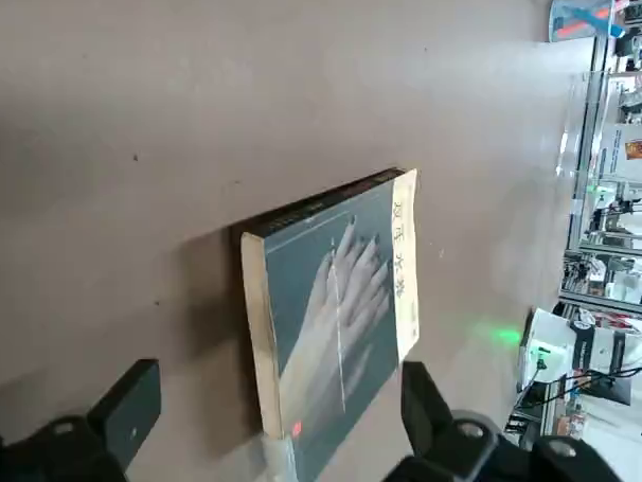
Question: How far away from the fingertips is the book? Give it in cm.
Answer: Something like 9.6 cm.

